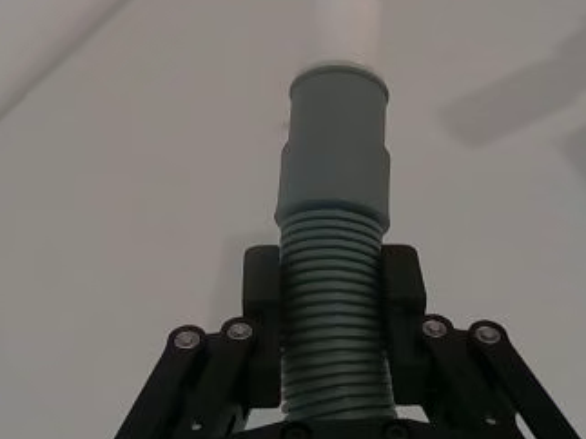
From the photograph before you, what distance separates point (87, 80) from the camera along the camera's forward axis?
0.45m

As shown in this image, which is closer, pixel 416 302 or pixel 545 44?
pixel 416 302

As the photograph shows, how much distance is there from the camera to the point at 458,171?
32.5cm

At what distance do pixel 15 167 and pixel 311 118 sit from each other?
30.8cm

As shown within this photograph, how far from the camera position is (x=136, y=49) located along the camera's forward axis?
0.45 metres

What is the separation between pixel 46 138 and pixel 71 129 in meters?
0.02

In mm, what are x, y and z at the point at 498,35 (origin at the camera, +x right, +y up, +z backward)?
(104, 93, -355)

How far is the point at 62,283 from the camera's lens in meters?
0.38

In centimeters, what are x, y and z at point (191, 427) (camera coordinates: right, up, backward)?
(-1.8, -3.7, -13.3)

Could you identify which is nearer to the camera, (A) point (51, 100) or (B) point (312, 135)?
(B) point (312, 135)

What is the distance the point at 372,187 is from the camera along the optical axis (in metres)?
0.17

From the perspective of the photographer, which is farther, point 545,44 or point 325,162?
point 545,44

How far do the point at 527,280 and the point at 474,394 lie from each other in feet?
0.54

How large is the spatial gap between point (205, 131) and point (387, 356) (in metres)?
0.27

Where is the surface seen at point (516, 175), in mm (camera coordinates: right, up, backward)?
(98, 20, -312)

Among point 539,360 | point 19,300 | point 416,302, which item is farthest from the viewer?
point 19,300

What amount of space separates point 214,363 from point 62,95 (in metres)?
0.35

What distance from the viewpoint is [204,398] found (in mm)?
139

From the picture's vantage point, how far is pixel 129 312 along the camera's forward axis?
35.6 cm

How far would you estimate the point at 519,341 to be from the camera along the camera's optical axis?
275 millimetres

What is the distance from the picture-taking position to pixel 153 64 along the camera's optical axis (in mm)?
442

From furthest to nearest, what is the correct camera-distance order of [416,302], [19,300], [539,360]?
[19,300] → [539,360] → [416,302]

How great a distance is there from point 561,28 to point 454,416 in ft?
0.86
